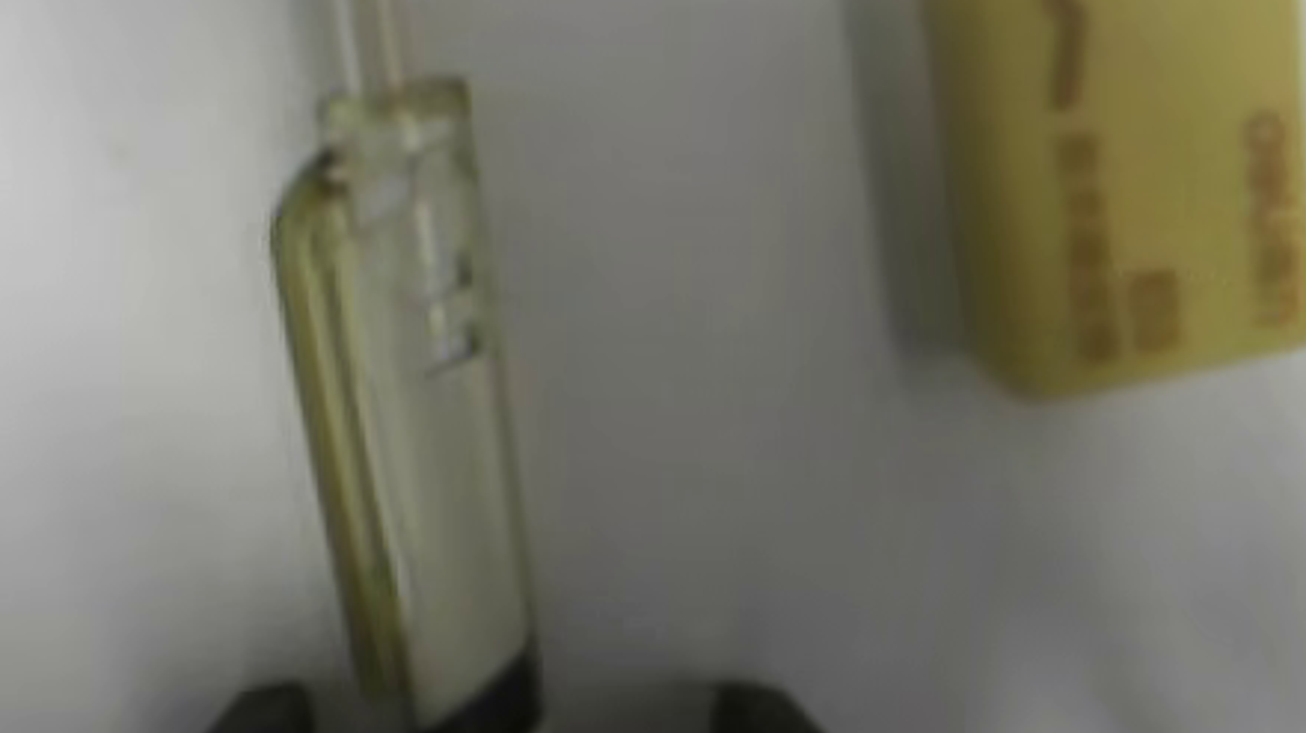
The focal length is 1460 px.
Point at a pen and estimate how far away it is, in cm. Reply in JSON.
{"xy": [428, 633], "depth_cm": 11.2}
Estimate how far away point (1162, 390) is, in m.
0.11
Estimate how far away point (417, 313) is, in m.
0.11
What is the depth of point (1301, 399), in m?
0.12
